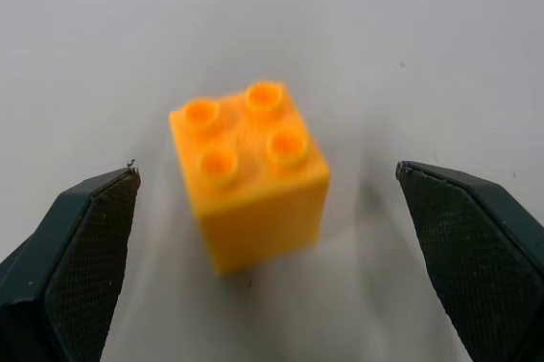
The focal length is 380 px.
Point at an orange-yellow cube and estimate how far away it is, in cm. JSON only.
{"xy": [254, 169], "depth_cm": 9.1}
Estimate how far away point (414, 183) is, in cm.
9.2
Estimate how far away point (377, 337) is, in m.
0.10
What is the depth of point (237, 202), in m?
0.09
